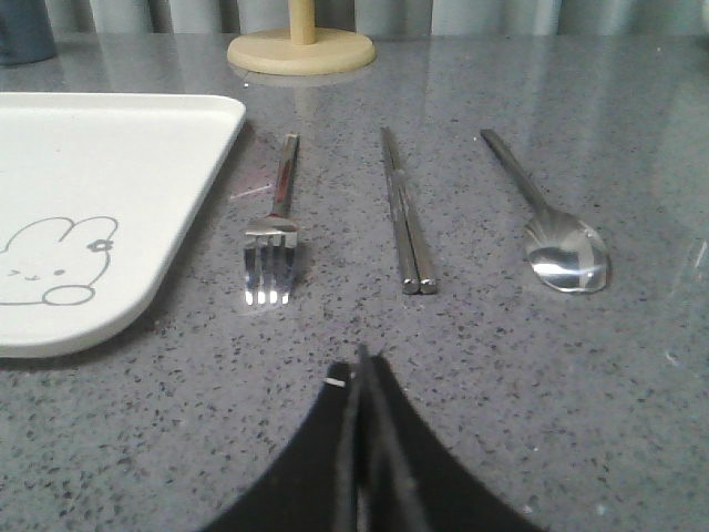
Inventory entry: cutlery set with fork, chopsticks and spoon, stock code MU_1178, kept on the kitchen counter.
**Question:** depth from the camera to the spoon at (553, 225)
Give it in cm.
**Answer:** 26.8

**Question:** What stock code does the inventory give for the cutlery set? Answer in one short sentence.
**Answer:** The stock code for the cutlery set is MU_1178.

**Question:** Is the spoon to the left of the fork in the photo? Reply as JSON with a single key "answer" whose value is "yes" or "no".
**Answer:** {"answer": "no"}

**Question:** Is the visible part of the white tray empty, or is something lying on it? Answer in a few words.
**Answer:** It is empty

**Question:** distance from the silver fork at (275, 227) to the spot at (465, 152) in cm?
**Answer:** 17.3

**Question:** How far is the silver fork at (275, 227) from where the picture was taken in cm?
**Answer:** 23.2

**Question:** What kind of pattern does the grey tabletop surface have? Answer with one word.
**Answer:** Speckled

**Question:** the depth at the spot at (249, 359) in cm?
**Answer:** 19.9

